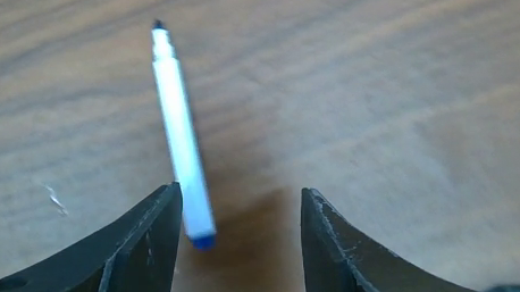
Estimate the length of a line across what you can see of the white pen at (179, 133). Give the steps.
Actual size ≈ 9.0 cm
Edges: (156, 21), (204, 249)
Size in pixels = √((204 − 156)² + (249 − 21)²) = 233 px
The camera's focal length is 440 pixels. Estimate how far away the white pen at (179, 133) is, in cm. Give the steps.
Depth = focal length × actual size / size in pixels = 440 × 9.0 / 233 = 17.0 cm
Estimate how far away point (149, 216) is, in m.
0.112
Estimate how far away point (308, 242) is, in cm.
12.1
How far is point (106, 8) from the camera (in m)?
0.172
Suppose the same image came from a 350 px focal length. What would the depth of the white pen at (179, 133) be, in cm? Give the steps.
Depth = focal length × actual size / size in pixels = 350 × 9.0 / 233 = 13.5 cm
